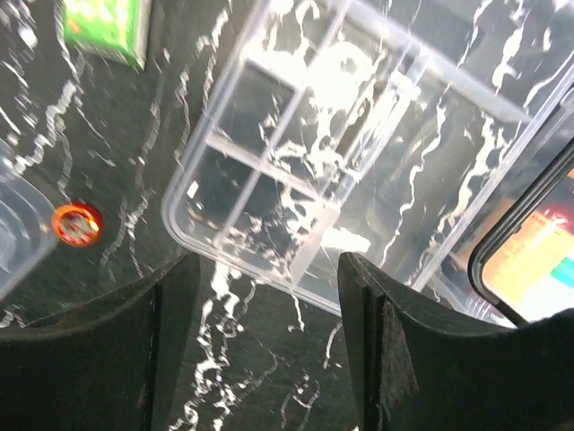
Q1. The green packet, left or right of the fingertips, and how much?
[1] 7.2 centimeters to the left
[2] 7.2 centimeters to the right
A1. 1

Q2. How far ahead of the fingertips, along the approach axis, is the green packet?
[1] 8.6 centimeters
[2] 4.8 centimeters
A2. 1

